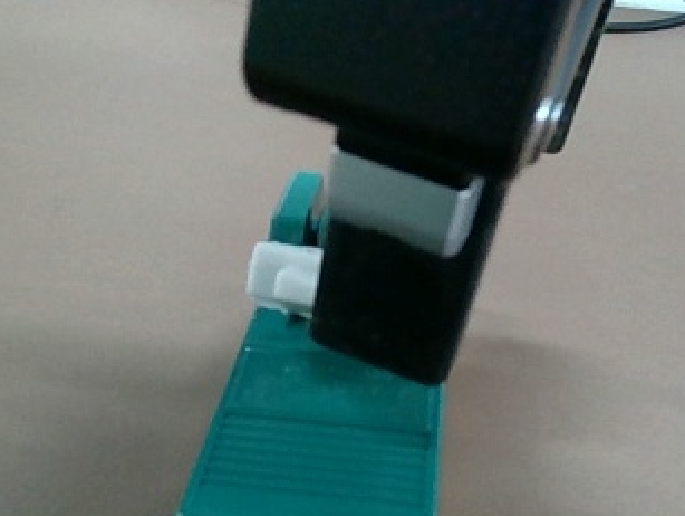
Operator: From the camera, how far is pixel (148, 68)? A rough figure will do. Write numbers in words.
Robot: seventeen inches
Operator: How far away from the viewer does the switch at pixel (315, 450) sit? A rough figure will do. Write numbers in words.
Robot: six inches
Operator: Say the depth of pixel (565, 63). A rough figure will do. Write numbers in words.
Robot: four inches
